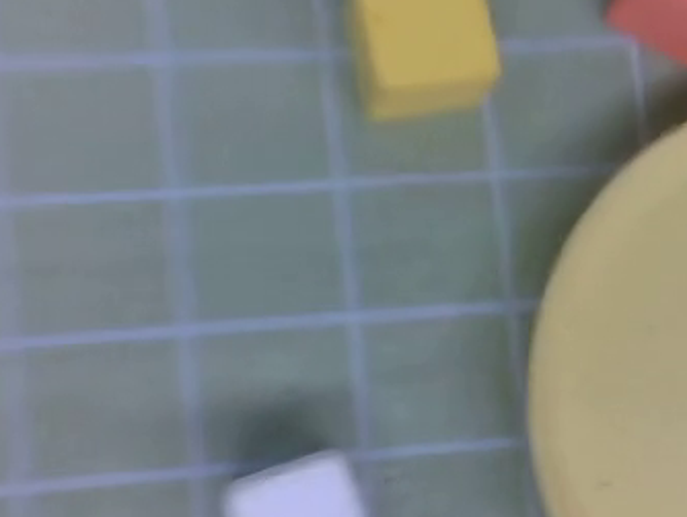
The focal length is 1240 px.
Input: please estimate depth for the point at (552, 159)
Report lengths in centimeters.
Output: ~40.0 cm
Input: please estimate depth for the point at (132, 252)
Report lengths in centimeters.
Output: ~38.8 cm
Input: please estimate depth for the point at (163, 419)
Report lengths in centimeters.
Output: ~38.0 cm
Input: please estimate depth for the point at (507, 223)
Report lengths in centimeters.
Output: ~39.6 cm
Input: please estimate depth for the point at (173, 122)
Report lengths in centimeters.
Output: ~39.5 cm
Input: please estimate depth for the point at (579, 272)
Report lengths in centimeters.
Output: ~38.3 cm
